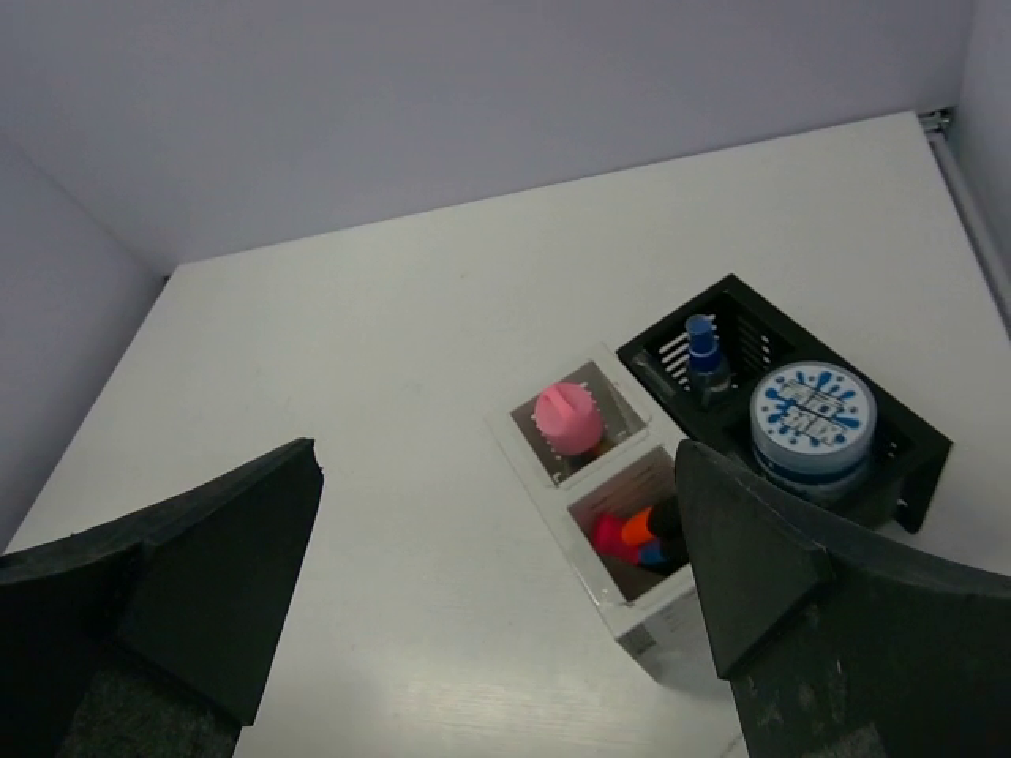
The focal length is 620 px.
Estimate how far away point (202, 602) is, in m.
0.10
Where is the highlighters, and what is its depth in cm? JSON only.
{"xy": [638, 534], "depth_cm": 39.4}
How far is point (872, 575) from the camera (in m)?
0.07
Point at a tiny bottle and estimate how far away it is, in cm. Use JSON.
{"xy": [703, 340], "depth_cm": 41.5}
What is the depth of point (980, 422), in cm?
46.5
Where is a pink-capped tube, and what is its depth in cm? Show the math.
Location: (566, 414)
Edge pixels: (551, 385), (584, 451)
Span in the image = √((584 - 551)² + (451 - 385)²) = 74 px
Physical span ≈ 5.1 cm
Distance = focal length × physical span / span in the image = 620 × 5.1 / 74 = 42.7 cm
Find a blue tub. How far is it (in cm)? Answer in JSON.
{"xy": [811, 414], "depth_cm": 34.0}
